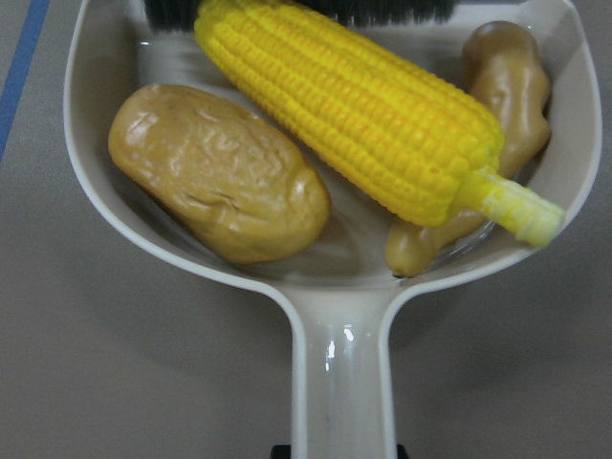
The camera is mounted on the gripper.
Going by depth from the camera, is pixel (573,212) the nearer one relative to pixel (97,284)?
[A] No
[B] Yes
[B] Yes
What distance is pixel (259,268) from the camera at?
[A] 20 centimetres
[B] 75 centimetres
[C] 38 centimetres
[A] 20 centimetres
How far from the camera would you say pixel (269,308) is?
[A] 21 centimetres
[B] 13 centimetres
[A] 21 centimetres
